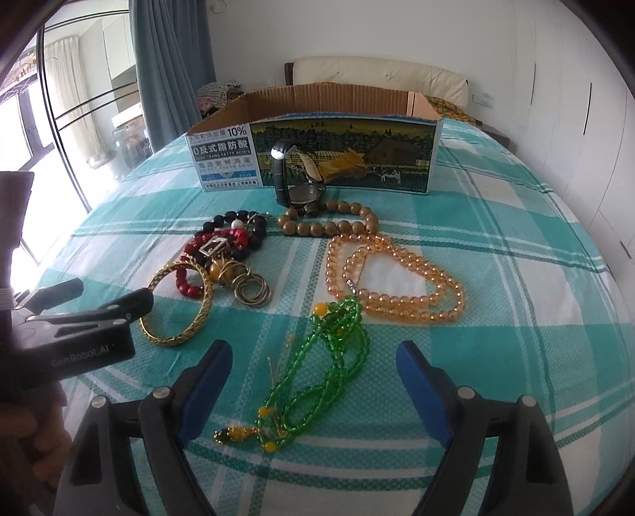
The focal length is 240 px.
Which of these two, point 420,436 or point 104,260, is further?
point 104,260

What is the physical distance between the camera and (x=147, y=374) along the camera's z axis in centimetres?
12.7

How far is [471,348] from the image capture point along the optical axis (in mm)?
126

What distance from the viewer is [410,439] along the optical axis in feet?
0.32

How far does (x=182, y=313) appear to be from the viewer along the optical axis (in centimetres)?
16.0

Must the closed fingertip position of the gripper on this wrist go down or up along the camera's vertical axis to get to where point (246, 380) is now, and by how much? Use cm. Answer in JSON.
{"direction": "down", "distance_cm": 2.4}

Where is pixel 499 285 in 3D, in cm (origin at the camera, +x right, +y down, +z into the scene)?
(15.0, 0.8, 15.4)

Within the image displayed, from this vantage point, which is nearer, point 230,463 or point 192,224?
point 230,463

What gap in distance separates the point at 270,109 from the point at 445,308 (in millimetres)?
412

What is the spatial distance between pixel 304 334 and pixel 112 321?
0.11m

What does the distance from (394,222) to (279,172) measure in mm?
111

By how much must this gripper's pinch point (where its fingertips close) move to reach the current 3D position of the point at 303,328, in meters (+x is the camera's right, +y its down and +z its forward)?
(-0.007, -0.003, 0.019)

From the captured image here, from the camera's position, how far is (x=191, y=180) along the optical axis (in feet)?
1.03

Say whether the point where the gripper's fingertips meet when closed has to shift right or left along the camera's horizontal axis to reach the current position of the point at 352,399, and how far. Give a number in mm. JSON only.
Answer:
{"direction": "right", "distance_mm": 20}

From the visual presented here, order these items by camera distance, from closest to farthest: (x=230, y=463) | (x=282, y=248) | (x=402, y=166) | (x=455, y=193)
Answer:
(x=230, y=463) < (x=282, y=248) < (x=402, y=166) < (x=455, y=193)

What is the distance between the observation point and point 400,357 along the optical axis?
10.6 cm

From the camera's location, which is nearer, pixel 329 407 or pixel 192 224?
pixel 329 407

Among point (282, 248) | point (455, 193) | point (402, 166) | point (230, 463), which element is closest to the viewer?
point (230, 463)

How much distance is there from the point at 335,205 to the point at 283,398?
6.65 inches

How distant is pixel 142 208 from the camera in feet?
0.92

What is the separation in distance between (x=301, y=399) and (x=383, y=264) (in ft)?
0.36

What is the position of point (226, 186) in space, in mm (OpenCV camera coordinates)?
(-106, -108, 274)

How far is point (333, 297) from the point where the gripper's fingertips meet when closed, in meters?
0.04

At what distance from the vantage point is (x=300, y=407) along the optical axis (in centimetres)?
11.4

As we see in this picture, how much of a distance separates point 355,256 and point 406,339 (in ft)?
0.23

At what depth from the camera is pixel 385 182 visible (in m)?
0.24

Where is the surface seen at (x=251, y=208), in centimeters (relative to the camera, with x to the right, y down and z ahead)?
(-6.4, -6.9, 24.1)
